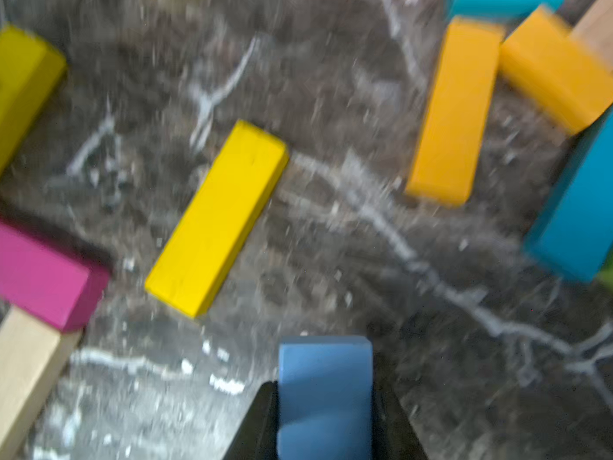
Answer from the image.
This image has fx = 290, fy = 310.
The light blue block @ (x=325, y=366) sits 9 centimeters from the camera.
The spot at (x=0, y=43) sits 17 centimeters from the camera.
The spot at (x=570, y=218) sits 14 centimeters from the camera.
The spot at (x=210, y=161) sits 17 centimeters from the camera.
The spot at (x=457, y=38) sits 15 centimeters from the camera.
